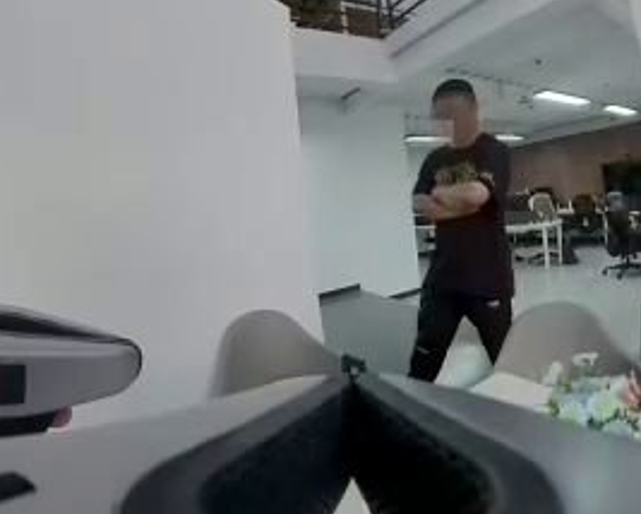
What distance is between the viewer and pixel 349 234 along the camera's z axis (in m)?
4.65

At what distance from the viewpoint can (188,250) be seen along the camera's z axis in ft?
4.06

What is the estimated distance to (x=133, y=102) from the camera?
1099 mm

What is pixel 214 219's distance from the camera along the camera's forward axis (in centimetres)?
127.3

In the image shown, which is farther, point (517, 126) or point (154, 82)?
point (517, 126)

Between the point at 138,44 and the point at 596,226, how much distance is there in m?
5.86

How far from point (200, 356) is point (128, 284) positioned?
13.97 inches

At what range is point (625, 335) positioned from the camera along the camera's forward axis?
238.0cm

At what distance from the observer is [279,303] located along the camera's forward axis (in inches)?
55.45

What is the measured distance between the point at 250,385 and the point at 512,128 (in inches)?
224.11

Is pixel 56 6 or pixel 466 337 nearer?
pixel 56 6

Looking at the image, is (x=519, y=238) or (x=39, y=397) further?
(x=519, y=238)

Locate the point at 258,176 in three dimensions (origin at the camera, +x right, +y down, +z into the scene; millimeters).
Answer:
(-239, -301, 1336)

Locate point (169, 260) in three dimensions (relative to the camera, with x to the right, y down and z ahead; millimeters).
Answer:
(-518, 20, 1208)

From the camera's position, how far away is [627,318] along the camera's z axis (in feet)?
8.61

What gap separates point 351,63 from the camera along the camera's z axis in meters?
3.13

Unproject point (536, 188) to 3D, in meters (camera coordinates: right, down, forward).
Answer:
(3.501, -1.040, 5.197)

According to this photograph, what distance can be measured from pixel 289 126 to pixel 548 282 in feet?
13.58

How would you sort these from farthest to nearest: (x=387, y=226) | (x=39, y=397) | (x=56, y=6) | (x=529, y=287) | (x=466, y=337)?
(x=387, y=226) > (x=529, y=287) > (x=466, y=337) > (x=56, y=6) > (x=39, y=397)

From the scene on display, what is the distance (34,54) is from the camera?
0.91 m

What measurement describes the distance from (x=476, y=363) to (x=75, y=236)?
8.503 feet

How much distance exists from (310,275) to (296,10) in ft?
10.15

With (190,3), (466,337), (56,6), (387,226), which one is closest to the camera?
(56,6)
